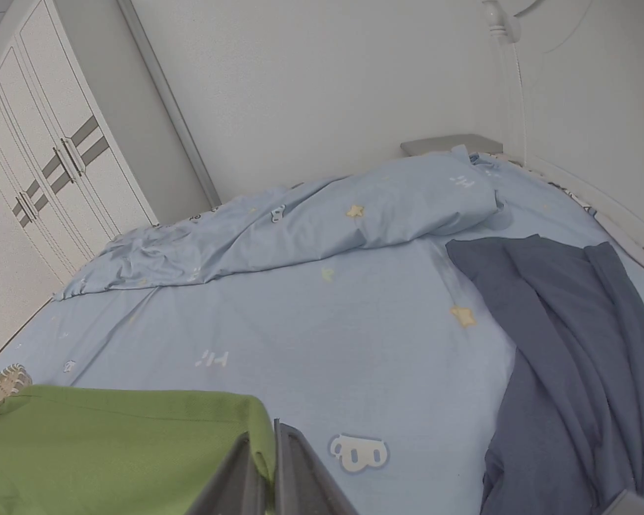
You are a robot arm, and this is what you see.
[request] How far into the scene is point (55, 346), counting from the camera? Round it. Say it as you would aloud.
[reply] Forty-three centimetres.
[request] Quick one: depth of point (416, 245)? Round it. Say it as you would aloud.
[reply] Forty-five centimetres.
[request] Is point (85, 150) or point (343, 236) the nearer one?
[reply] Point (343, 236).
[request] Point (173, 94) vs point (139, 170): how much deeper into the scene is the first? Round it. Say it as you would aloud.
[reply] Twenty centimetres.
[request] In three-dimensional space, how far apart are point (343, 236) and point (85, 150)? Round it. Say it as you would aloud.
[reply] One hundred thirty-eight centimetres.
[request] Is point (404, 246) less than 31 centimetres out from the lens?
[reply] No.
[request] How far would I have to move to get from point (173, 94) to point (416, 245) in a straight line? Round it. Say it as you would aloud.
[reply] One hundred sixty centimetres.
